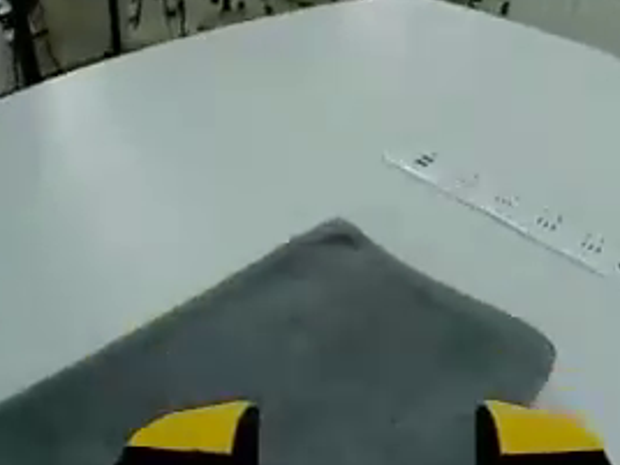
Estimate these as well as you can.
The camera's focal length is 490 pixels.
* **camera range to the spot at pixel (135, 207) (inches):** 15.0
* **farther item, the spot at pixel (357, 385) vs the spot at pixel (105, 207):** spot at pixel (105, 207)
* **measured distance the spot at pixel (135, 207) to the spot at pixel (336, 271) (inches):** 6.9
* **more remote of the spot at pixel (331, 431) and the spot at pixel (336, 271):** spot at pixel (336, 271)
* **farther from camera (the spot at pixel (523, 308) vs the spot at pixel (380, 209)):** spot at pixel (380, 209)
